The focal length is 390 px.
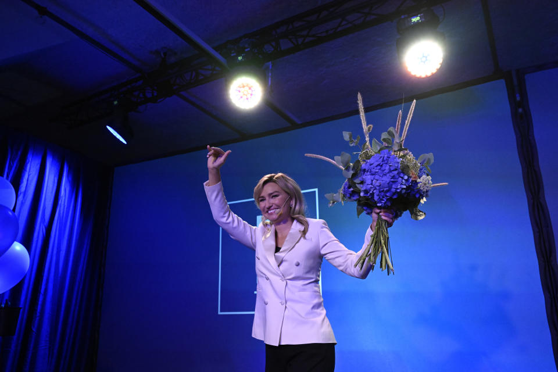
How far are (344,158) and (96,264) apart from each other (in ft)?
15.1

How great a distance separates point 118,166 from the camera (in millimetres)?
5512

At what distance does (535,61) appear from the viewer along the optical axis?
348 centimetres

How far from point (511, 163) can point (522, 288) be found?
41.1 inches

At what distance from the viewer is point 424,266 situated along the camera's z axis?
11.3 ft

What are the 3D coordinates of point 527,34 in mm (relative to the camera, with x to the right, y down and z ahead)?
(2000, -1223, 3156)

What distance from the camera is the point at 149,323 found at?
15.2 ft

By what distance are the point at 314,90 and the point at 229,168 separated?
56.1 inches

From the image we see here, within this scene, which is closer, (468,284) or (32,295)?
(468,284)

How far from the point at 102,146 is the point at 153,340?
8.33 ft

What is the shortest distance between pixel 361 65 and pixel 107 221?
3.89 m

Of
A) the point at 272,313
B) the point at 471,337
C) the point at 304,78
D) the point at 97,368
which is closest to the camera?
the point at 272,313

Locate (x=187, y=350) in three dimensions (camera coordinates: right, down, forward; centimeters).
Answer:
(-101, 182, 433)

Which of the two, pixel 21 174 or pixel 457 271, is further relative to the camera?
pixel 21 174

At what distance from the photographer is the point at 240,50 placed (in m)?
3.21

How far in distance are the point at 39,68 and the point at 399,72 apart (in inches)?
129

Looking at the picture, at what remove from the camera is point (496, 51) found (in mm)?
3340

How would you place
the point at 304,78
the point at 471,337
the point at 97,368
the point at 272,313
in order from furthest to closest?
the point at 97,368
the point at 304,78
the point at 471,337
the point at 272,313

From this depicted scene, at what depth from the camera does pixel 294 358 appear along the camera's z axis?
1.45 m

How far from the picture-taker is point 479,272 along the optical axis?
325 cm

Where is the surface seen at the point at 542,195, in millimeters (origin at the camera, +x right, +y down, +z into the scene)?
(2147, 74, 3201)

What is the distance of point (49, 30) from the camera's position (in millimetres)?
3121

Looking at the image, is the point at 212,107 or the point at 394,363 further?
the point at 212,107
